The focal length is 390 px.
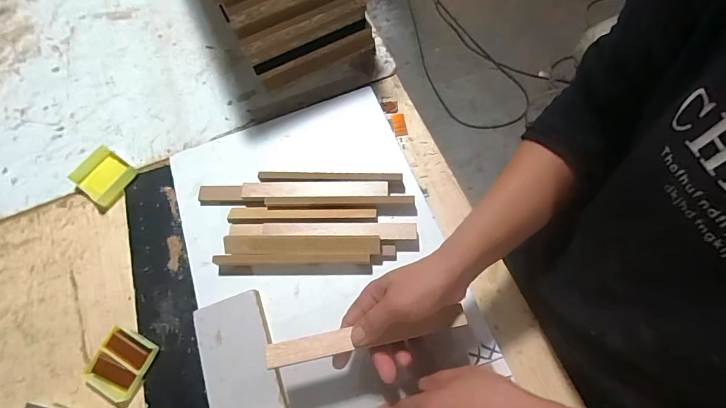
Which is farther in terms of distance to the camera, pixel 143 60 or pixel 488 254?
pixel 143 60

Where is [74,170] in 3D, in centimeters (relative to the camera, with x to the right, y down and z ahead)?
(-40.0, -4.6, 53.8)

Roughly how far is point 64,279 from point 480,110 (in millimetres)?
1370

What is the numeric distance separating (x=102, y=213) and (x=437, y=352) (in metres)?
0.468

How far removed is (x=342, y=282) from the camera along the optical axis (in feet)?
1.476

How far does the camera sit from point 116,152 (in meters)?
0.555

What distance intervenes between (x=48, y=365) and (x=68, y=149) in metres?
0.296

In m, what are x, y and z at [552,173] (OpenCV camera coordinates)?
(0.163, -0.026, 0.333)

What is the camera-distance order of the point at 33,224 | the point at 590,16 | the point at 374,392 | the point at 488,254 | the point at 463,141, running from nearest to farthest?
1. the point at 488,254
2. the point at 374,392
3. the point at 33,224
4. the point at 463,141
5. the point at 590,16

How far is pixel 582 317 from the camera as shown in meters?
0.339

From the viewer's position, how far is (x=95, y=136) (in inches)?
22.44

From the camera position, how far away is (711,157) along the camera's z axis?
8.02 inches

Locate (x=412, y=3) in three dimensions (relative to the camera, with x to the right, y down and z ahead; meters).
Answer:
(0.221, -0.897, 1.734)

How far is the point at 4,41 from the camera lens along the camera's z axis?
0.653m

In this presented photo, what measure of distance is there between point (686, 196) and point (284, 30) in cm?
46.1

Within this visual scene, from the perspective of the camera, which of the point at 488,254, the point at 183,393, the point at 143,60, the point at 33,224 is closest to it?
the point at 488,254

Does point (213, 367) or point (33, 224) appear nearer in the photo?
point (213, 367)

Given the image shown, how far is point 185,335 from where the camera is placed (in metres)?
0.453

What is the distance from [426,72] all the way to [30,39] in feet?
4.166

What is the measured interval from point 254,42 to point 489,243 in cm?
38.6

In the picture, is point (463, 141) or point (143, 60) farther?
point (463, 141)

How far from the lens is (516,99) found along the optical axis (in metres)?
1.465

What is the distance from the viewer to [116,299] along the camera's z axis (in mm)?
479
